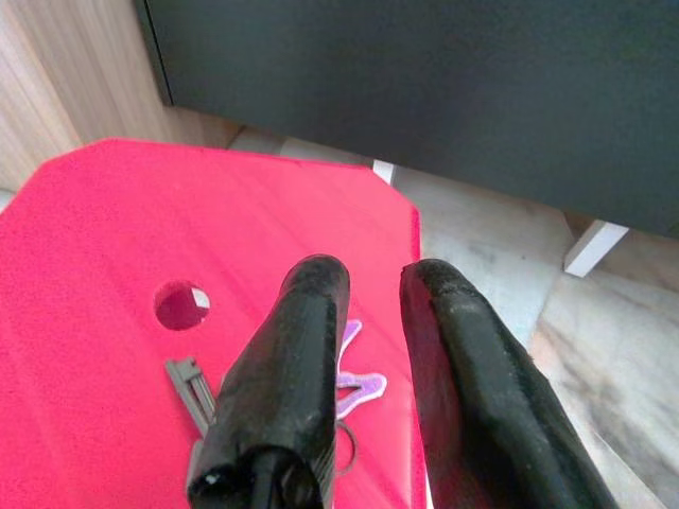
true distance the purple tag at x=355, y=380 to the spot at pixel x=162, y=226	14.7 cm.
distance from camera to the purple tag at x=355, y=380	20.0 cm.
the spot at pixel x=57, y=68 observed depth	48.7 cm.
depth reading for the spot at pixel x=40, y=220	25.3 cm.
the spot at pixel x=58, y=464 vs the spot at pixel x=96, y=179 nearer camera	The spot at pixel x=58, y=464.
the spot at pixel x=363, y=240 camera range	25.8 cm.
